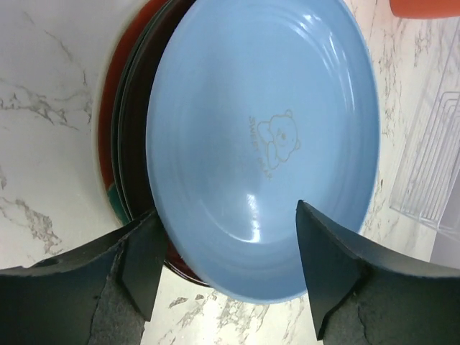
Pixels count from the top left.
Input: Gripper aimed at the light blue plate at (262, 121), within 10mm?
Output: No
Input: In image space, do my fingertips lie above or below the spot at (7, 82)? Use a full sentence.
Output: The fingertips appear below the spot at (7, 82) in the photo.
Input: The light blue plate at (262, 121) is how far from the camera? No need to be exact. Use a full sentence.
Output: The depth of the light blue plate at (262, 121) is 181mm.
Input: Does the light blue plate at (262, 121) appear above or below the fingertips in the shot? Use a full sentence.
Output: In the shot, the light blue plate at (262, 121) is above the fingertips.
